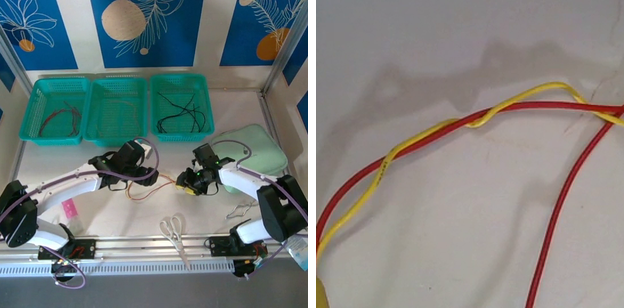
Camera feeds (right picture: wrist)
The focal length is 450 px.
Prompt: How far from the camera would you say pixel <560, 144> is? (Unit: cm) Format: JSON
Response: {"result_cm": 21.6}

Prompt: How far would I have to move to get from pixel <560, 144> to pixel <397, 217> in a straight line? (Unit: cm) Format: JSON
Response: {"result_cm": 8.4}

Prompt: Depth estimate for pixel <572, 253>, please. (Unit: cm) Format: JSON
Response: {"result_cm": 21.2}

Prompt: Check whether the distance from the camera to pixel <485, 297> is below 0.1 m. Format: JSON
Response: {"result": false}

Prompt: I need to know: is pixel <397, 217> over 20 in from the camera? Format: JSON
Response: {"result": false}

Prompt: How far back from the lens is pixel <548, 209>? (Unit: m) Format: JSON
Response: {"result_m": 0.212}

